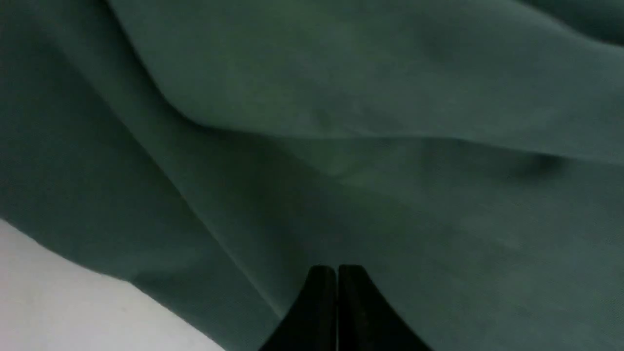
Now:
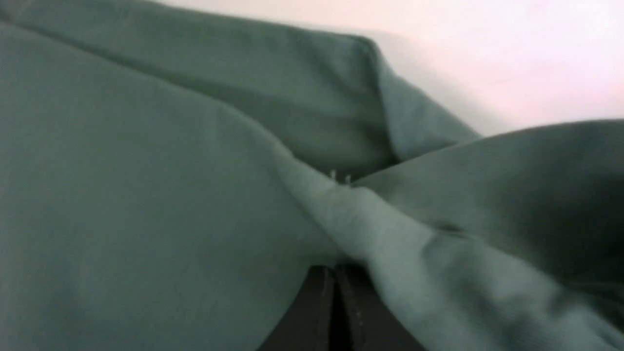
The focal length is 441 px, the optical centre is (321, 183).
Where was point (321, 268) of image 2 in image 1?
on the gripper
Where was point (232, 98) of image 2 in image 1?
out of view
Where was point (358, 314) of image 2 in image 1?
on the gripper
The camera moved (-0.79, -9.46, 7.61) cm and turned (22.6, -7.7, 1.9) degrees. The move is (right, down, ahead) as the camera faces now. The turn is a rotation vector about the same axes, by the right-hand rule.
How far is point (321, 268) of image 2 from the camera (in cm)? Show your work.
In image 1: it moves with the camera, so can't triangulate
Estimated depth ~ 11.1 cm
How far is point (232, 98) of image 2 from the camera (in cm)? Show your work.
In image 1: out of view, so can't triangulate
Estimated depth ~ 18.5 cm
